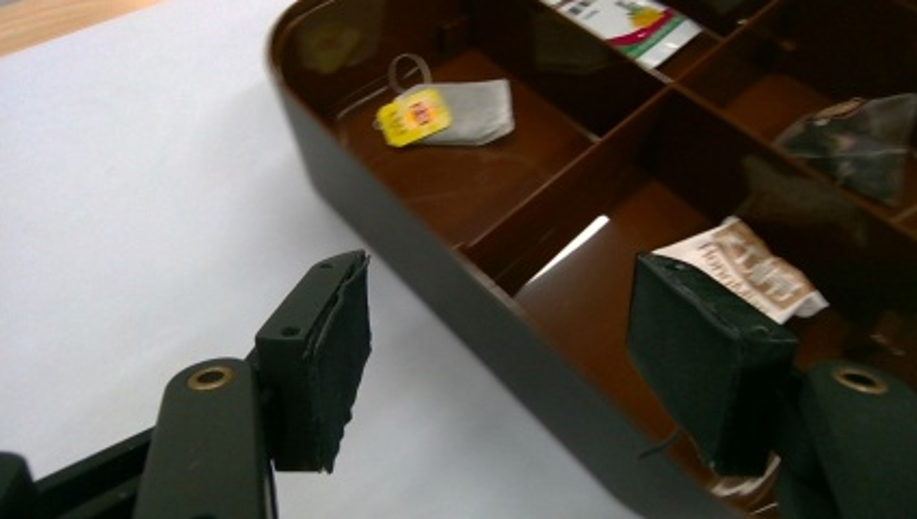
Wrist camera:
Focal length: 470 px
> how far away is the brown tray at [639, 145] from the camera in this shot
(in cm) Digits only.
21.0
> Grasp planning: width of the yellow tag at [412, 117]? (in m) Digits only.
0.032
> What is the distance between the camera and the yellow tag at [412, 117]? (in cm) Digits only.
22.9
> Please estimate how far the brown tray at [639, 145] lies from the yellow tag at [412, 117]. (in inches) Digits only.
4.2
